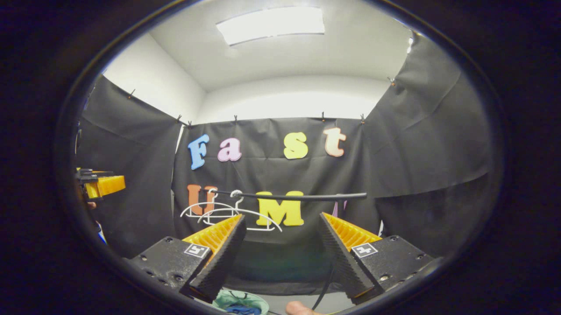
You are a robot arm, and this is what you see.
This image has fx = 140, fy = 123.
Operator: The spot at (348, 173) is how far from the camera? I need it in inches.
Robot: 40.1 inches or so.
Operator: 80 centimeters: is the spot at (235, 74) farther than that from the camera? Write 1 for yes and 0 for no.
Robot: 1
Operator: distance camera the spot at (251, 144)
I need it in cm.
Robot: It's 111.0 centimeters away.
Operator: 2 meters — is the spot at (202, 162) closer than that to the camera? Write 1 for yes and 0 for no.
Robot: 1
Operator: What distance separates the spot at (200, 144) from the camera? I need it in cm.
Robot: Depth: 102.7 centimeters.
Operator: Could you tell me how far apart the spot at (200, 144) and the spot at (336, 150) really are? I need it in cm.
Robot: I'd say 113.1 centimeters.
